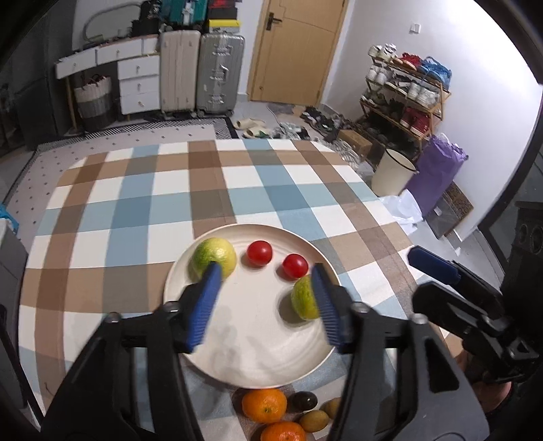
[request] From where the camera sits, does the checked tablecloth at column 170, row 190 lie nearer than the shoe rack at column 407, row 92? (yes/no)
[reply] yes
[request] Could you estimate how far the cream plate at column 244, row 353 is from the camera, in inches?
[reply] The depth is 7.0in.
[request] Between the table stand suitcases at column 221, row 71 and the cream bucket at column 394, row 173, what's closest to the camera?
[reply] The cream bucket is closest.
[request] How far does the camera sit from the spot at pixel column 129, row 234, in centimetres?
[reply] It's roughly 24.9cm from the lens.
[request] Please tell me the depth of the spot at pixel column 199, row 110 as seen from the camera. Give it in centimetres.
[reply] It's roughly 154.1cm from the lens.
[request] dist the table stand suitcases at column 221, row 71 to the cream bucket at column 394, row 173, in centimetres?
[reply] They're about 143.3cm apart.
